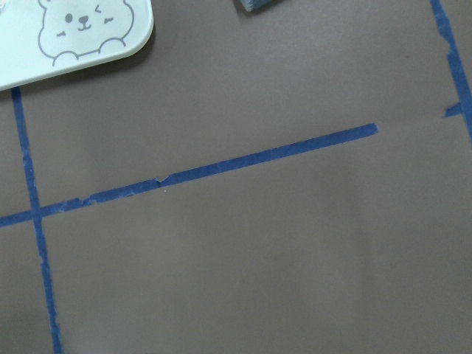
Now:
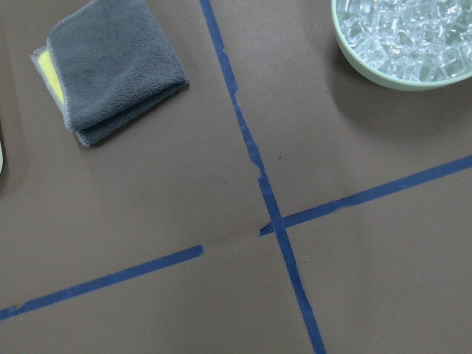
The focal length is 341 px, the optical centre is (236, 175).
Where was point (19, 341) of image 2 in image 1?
[162, 214]
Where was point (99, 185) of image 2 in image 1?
[259, 55]
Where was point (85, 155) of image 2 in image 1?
[243, 22]
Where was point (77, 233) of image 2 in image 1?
[232, 105]
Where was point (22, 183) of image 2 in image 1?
[170, 50]
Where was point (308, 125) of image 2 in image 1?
out of view
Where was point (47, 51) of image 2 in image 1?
out of view
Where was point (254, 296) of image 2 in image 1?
[434, 181]
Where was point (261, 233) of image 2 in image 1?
[447, 114]
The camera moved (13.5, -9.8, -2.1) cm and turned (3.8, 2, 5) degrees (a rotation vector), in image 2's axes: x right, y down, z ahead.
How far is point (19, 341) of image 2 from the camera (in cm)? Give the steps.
In image 1: (162, 214)
Lens distortion: small
Corrected for the turn = (162, 214) rotated by (-3.8, -2, -5) degrees = (153, 244)
Parallax in x = 153 − 19 = 134 px
Pixels from centre = 153 − 236 = -83 px
Depth = (focal length × move right − pixels from centre × move ahead) / parallax = (341 × 13.5 − (-83) × (-2.1)) / 134 = (4603.5 − 174.3) / 134 = 4429.2 / 134 = 33.1 cm
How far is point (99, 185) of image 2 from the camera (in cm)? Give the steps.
In image 1: (259, 55)
Lens distortion: small
Corrected for the turn = (259, 55) rotated by (-3.8, -2, -5) degrees = (237, 79)
Parallax in x = 237 − 99 = 138 px
Pixels from centre = 237 − 236 = 1 px
Depth = (focal length × move right − pixels from centre × move ahead) / parallax = (341 × 13.5 − 1 × (-2.1)) / 138 = (4603.5 − (-2.1)) / 138 = 4605.6 / 138 = 33.4 cm
